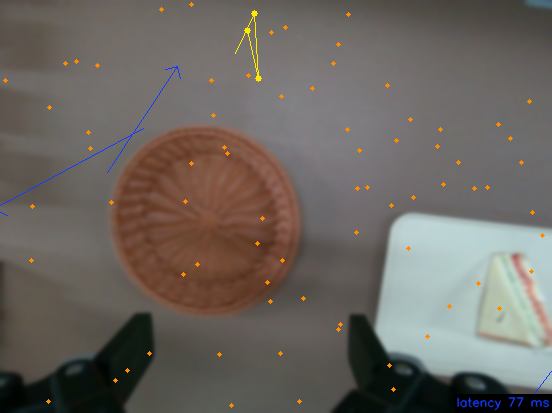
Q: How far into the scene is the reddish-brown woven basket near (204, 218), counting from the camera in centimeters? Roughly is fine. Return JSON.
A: {"value_cm": 55}
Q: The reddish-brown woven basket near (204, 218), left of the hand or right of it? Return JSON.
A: {"value": "left"}
